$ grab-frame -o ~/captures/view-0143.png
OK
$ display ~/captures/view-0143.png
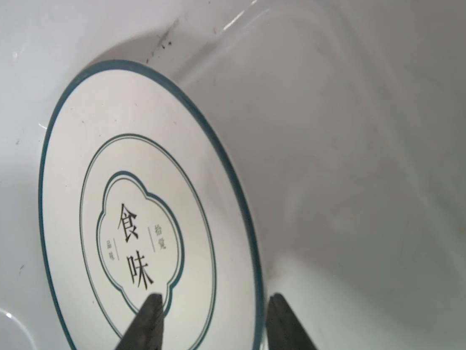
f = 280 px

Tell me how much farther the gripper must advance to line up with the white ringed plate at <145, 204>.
Approximately 5.9 centimeters.
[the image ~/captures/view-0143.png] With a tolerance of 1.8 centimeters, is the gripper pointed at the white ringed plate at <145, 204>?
No.
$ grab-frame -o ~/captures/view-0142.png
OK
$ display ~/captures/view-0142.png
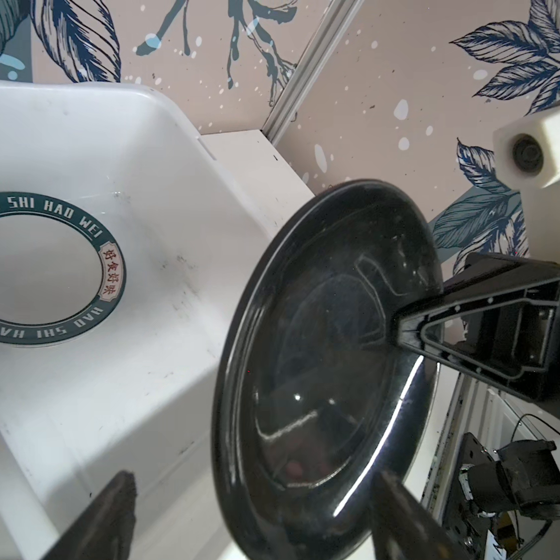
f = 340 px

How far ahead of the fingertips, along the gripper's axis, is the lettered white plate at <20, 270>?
Approximately 26.7 centimeters.
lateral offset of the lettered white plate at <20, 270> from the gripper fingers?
23.8 centimeters to the left.
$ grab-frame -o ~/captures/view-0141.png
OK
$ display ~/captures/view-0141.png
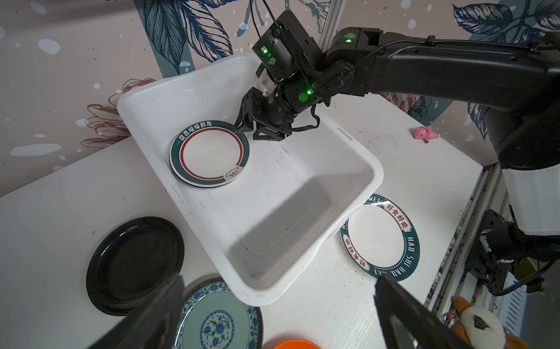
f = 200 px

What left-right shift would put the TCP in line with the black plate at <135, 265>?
25.3 centimeters to the left.
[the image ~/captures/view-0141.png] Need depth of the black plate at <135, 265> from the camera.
Approximately 35.1 centimeters.
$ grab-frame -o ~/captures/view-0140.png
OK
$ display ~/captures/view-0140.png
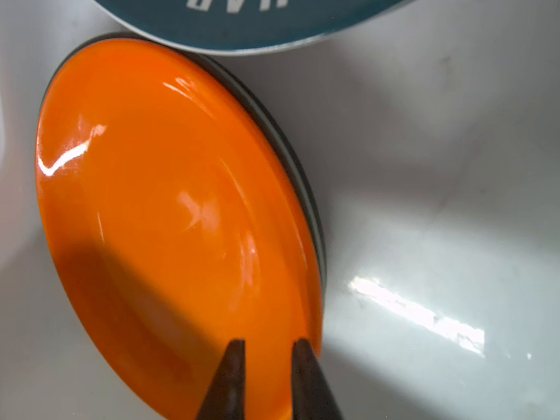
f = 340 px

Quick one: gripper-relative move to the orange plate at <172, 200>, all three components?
3.6 centimeters to the left, then 1.4 centimeters up, then 5.3 centimeters forward.
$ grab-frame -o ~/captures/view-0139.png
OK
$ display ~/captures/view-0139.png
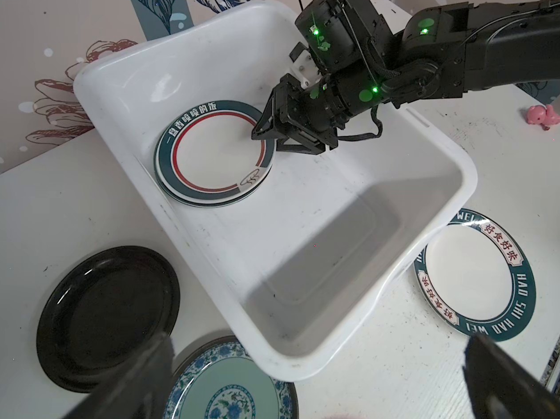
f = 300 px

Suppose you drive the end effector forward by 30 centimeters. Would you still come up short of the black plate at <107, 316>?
No.
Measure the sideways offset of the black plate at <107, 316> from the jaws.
25.1 centimeters to the left.
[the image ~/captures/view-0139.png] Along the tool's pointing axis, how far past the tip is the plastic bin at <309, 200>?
Approximately 34.6 centimeters.
